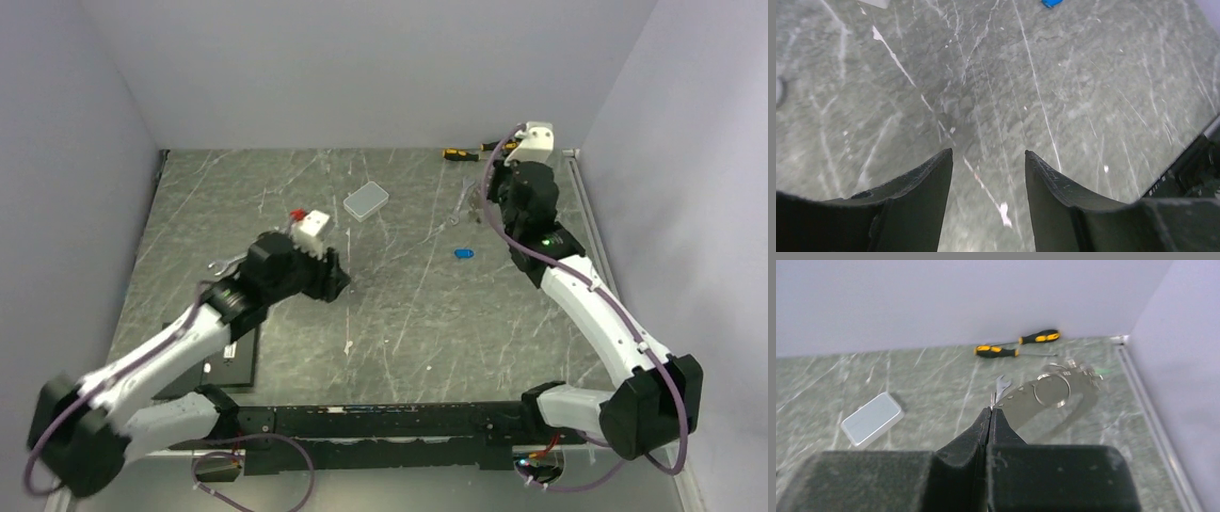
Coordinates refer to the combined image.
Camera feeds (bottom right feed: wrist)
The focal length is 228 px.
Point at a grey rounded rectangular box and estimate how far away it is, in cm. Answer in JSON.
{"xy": [872, 419], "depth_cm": 45.4}
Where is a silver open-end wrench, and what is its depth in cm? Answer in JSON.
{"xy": [1001, 383], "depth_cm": 51.4}
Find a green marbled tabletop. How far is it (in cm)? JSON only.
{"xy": [933, 386], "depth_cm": 51.8}
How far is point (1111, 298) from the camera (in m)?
0.499
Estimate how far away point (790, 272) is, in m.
0.406
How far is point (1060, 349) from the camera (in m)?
0.567
